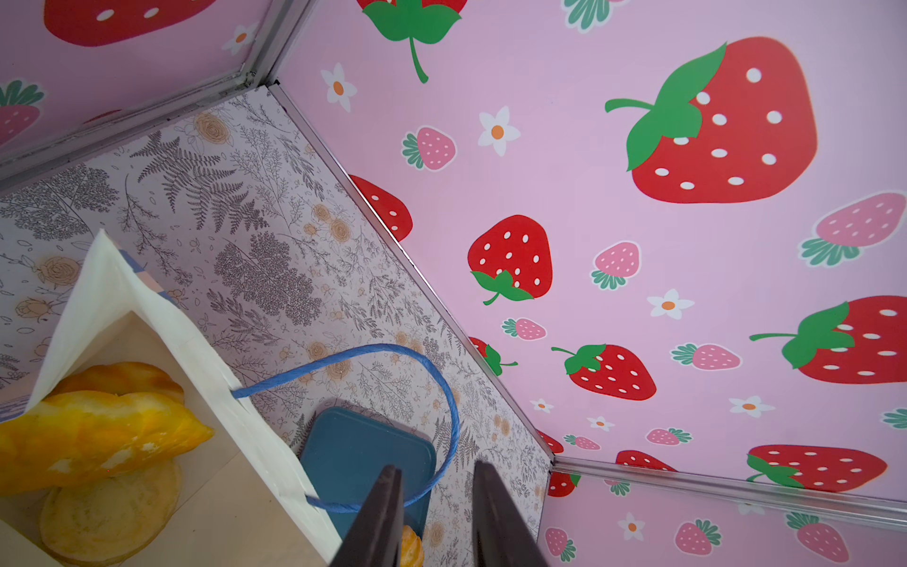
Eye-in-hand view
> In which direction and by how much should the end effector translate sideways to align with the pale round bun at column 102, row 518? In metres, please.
0.28 m left to line up with the pale round bun at column 102, row 518.
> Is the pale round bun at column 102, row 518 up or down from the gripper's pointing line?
In the end effector's frame, pointing straight at the pale round bun at column 102, row 518 requires the gripper to move down.
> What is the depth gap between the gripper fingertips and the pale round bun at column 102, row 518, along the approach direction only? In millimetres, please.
The pale round bun at column 102, row 518: 94 mm.
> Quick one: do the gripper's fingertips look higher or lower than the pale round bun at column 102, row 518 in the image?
The gripper's fingertips are higher in the image.
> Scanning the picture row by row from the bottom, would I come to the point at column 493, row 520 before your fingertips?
Yes.
